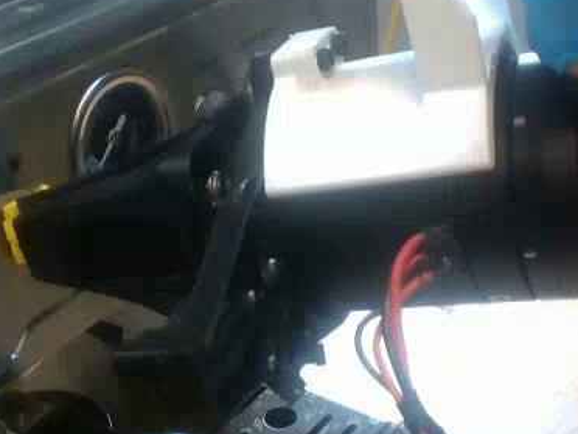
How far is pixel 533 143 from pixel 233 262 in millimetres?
70

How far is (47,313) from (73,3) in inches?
3.80

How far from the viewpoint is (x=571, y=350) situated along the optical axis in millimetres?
646

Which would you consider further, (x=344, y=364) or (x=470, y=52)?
(x=344, y=364)

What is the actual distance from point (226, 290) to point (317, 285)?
0.045 m

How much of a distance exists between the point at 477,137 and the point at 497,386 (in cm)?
43.7

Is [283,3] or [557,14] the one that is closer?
[557,14]

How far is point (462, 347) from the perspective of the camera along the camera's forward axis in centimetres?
65.8

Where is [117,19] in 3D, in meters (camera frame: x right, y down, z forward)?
(-0.053, -0.061, 0.297)

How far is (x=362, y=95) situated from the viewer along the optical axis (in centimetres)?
22.8

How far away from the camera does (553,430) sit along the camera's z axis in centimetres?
57.9

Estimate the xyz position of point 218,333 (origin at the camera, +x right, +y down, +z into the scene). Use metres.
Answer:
(-0.015, 0.024, 0.192)

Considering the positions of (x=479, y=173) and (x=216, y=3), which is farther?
(x=216, y=3)

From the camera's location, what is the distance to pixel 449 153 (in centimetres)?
21.4

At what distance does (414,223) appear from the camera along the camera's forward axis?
0.734ft

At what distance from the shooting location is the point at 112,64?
29.8cm

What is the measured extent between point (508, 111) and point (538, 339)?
0.475 metres

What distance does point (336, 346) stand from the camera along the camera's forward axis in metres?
0.670

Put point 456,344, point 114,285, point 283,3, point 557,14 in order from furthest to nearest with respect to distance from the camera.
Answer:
point 456,344, point 283,3, point 114,285, point 557,14

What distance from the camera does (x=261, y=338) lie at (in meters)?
0.214

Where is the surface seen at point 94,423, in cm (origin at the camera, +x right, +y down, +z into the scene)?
(-6.7, 7.1, 31.7)

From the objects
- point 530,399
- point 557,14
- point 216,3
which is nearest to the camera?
point 557,14

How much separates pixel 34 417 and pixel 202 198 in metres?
0.126
